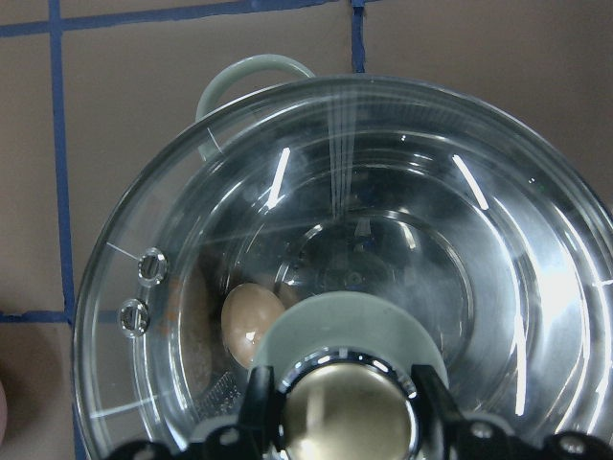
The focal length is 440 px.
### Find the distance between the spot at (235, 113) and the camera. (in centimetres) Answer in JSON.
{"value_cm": 19.7}

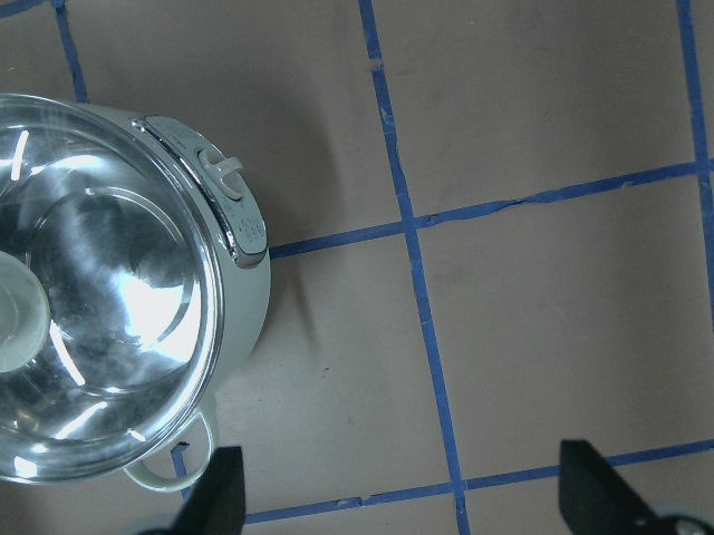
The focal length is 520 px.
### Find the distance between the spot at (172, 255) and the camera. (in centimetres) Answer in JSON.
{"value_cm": 39.7}

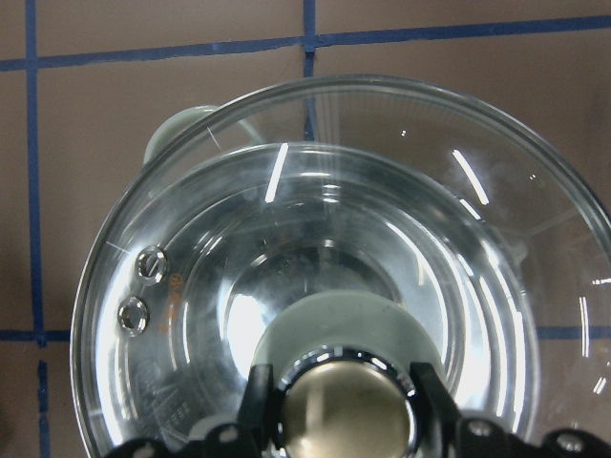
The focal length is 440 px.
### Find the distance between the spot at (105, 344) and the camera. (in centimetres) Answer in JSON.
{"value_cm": 21.9}

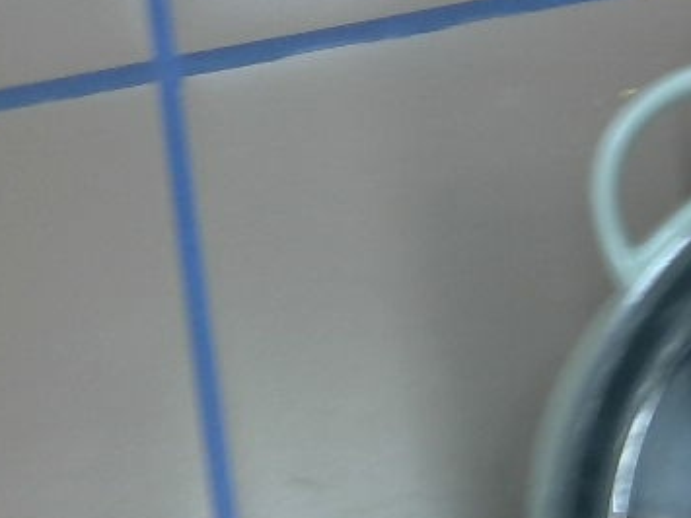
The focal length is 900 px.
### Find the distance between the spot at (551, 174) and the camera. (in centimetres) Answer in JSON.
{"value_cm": 39.8}

